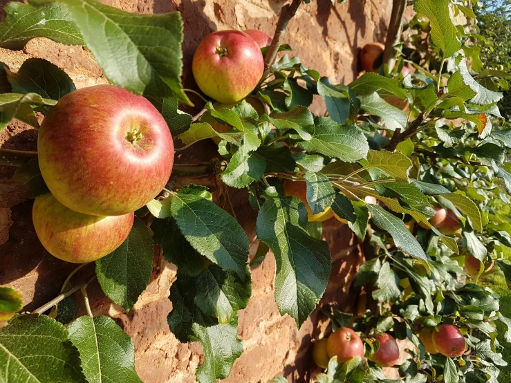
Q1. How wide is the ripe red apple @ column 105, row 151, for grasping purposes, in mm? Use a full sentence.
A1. The width of the ripe red apple @ column 105, row 151 is 78 mm.

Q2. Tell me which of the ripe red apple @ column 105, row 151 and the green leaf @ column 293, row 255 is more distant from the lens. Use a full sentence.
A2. Of the ripe red apple @ column 105, row 151 and the green leaf @ column 293, row 255, the camera is farther from the green leaf.

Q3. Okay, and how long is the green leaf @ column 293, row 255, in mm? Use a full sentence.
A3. Based on the photo, the length of the green leaf @ column 293, row 255 is estimated at 98 mm.

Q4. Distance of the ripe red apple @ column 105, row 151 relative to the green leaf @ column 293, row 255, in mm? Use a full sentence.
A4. The ripe red apple @ column 105, row 151 lies at a distance from the green leaf @ column 293, row 255 of about 157 mm.

